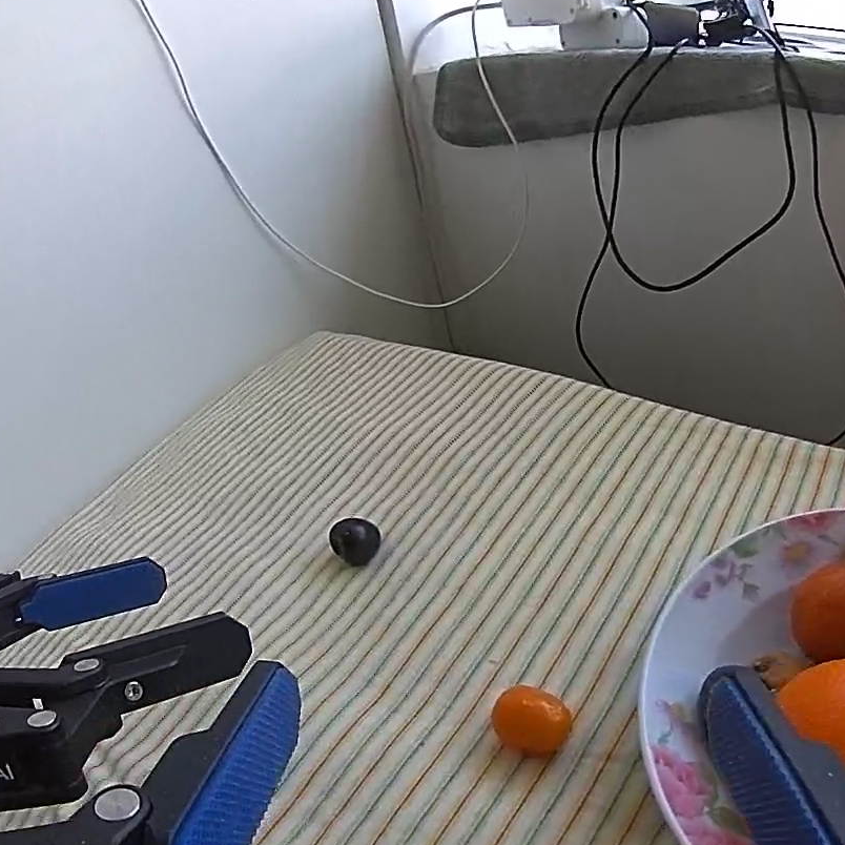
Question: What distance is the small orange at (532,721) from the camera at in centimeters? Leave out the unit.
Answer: 21.6

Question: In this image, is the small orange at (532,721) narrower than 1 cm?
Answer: nope

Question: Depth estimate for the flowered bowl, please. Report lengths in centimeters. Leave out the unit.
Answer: 23.0

